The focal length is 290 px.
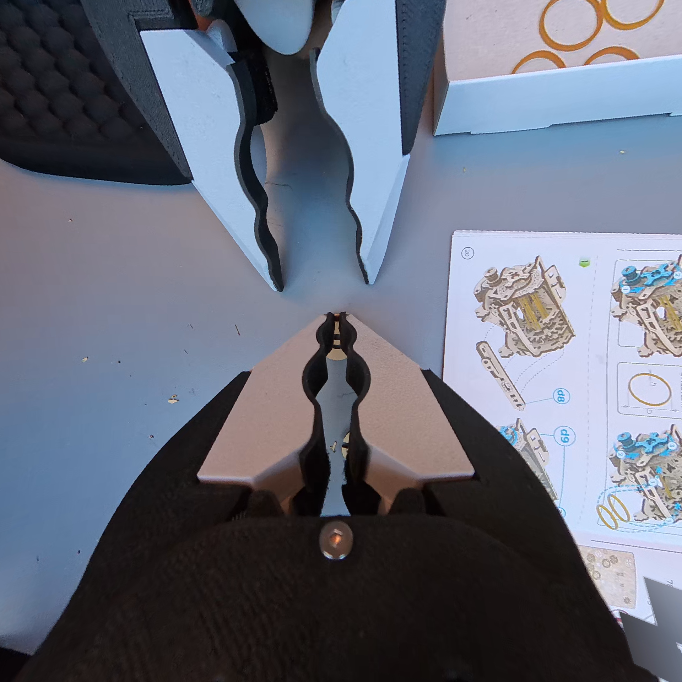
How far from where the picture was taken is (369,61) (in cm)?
8.6

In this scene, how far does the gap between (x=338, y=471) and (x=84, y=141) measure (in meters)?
0.234

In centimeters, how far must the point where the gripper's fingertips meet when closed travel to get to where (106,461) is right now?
18.0

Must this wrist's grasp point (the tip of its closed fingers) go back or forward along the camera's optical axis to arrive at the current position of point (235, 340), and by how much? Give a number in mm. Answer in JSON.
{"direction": "forward", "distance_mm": 19}

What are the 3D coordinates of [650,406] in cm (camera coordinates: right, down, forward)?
(15.4, 3.3, 14.2)

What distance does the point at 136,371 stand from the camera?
18.1 centimetres

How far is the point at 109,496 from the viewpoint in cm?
18.7

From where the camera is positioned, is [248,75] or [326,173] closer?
[248,75]

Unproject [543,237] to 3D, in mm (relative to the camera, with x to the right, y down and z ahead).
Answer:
(105, -53, 148)

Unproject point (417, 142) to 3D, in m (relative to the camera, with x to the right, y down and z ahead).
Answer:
(0.041, -0.107, 0.154)

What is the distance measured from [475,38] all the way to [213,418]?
0.218 m

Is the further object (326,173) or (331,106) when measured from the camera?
(326,173)

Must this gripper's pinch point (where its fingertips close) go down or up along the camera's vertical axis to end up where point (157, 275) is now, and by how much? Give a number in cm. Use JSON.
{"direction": "up", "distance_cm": 2.8}

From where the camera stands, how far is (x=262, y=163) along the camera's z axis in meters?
0.148

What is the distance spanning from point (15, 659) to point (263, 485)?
0.308m

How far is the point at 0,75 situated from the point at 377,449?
0.285 m

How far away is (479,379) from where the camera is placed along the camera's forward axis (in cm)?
15.4

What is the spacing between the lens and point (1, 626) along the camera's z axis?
20.1 centimetres

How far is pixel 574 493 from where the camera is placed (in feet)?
0.482

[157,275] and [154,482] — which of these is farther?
[157,275]

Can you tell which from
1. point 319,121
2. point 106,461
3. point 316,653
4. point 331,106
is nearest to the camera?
point 316,653

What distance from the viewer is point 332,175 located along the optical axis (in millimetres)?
161

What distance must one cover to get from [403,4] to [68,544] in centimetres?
32.4

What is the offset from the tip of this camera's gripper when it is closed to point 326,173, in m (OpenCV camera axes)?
(-0.007, -0.081, 0.008)

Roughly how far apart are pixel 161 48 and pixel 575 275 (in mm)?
193

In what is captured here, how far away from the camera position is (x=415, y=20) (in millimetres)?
79

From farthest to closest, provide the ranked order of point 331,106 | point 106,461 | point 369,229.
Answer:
point 106,461
point 369,229
point 331,106
